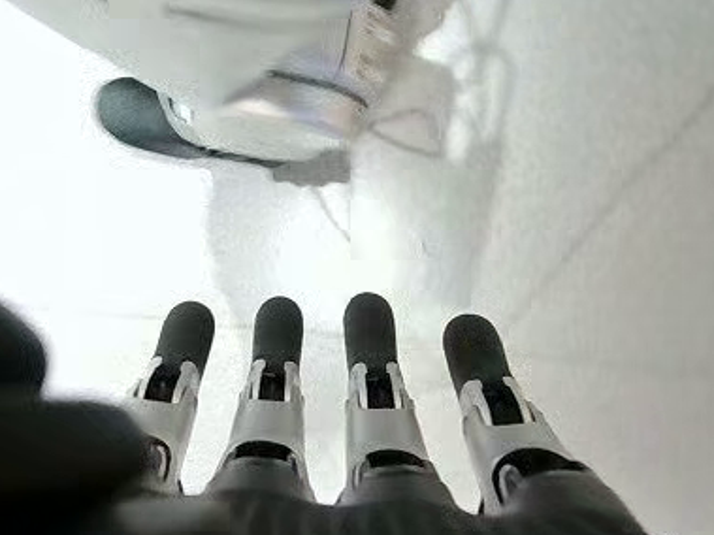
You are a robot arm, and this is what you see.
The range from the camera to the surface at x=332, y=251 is 570 millimetres.
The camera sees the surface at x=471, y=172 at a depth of 563 millimetres.
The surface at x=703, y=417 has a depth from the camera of 584 millimetres.
